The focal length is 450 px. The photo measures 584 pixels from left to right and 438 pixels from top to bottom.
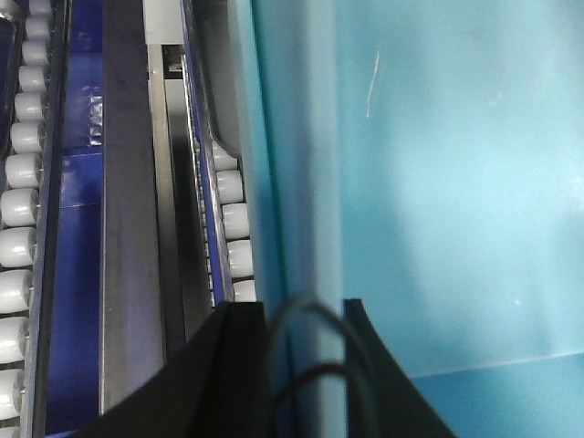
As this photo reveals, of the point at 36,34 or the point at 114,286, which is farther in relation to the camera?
the point at 36,34

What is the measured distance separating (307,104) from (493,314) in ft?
0.540

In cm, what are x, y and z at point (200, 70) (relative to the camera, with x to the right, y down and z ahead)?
(-7.9, -12.5, 43.8)

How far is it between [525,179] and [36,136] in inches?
15.31

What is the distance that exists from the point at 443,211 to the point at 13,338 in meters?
0.304

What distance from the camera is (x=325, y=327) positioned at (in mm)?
95

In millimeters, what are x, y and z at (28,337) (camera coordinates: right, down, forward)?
(-180, 98, 324)

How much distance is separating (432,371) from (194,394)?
0.504ft

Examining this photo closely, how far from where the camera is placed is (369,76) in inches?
7.81

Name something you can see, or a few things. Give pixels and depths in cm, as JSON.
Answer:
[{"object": "pale light-blue bin", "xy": [438, 182], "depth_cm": 20.0}]

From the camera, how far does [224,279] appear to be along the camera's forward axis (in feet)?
1.237

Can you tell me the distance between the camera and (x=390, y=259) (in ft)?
0.637

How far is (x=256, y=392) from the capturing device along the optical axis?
80 mm

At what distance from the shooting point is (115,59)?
0.405m

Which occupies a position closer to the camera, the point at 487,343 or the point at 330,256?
the point at 330,256

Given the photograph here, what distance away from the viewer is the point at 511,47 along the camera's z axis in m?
0.211

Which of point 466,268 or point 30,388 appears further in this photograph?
point 30,388

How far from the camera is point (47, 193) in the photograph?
38.1 centimetres
